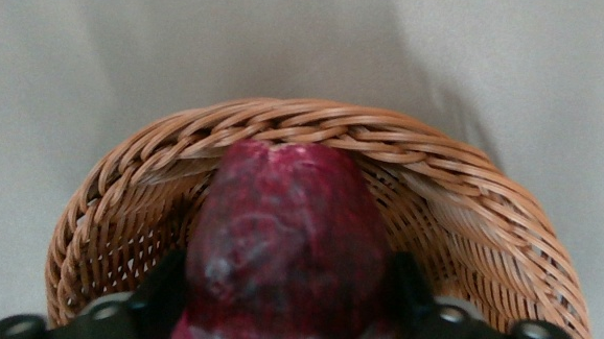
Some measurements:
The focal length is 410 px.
1. How far is the dark red apple from my fingertips?
0.050 m
